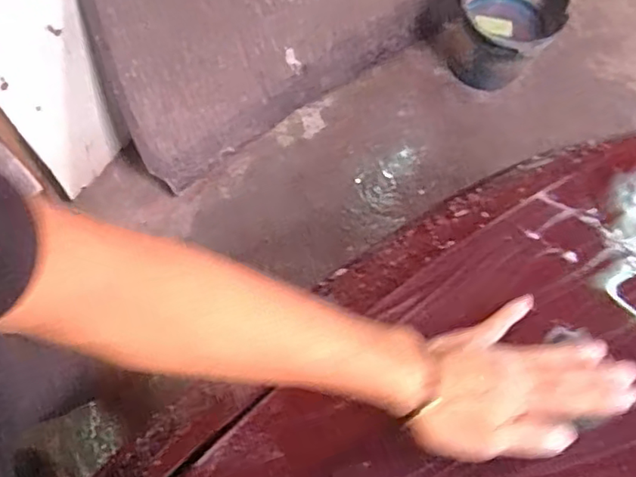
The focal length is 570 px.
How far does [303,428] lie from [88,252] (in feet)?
0.98

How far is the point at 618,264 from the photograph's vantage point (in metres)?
0.55

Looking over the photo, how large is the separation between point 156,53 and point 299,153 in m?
0.48

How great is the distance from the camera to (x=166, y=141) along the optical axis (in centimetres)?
130.1

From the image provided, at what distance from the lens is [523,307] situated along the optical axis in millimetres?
514

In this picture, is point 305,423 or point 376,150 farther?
point 376,150

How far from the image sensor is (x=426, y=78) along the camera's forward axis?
1.60m

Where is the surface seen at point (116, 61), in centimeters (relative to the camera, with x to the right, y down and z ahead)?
(-41.4, -36.0, 116.1)

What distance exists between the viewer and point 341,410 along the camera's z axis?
1.677 ft

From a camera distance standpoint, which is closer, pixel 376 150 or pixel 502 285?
pixel 502 285

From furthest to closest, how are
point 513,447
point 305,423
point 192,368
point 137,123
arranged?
point 137,123 > point 305,423 > point 513,447 > point 192,368

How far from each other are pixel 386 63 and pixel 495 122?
1.079 ft

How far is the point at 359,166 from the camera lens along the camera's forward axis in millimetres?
1547

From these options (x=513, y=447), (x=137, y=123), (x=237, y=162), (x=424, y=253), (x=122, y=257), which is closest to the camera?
(x=122, y=257)

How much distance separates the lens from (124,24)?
1.16m

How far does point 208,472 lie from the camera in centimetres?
50.3

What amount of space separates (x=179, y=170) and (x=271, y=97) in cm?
31.6

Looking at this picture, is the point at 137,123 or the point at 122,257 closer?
the point at 122,257

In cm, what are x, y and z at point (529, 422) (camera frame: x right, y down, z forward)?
(15.7, 13.8, 43.3)

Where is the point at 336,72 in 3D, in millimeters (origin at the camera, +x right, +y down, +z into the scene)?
(45, -444, 1581)

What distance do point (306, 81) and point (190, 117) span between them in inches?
13.79

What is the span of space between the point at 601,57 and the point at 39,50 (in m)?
1.35

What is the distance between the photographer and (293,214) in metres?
1.54
